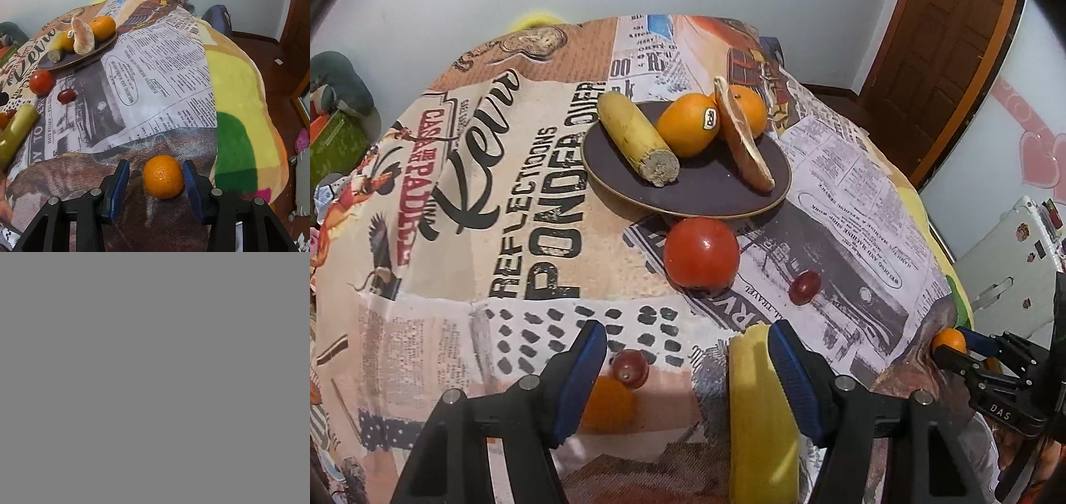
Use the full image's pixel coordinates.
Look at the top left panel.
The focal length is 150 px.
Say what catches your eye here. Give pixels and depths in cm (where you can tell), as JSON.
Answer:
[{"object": "wooden floor", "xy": [285, 49]}, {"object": "small orange", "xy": [163, 176], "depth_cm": 10.7}]

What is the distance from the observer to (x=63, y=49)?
0.824 ft

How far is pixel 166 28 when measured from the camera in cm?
26.3

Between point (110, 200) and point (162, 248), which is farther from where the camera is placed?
point (162, 248)

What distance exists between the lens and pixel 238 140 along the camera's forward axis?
0.456 feet

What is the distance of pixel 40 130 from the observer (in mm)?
158

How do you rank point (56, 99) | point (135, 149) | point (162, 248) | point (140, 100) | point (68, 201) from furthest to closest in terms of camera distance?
point (56, 99) → point (140, 100) → point (135, 149) → point (162, 248) → point (68, 201)

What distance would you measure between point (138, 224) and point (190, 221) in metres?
0.04

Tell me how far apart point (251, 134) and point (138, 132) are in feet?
0.42

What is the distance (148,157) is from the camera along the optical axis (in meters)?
0.14

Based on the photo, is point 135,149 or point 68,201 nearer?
point 68,201

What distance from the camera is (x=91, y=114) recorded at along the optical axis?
0.17 m

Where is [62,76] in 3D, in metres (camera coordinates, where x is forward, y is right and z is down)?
(0.219, -0.169, -0.091)

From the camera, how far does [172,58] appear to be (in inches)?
8.19

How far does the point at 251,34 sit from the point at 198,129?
6.340 feet

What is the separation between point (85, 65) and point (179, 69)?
16.7 cm

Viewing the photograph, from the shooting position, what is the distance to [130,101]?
0.557 feet

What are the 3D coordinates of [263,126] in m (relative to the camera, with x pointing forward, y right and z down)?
(0.160, 0.148, 0.000)
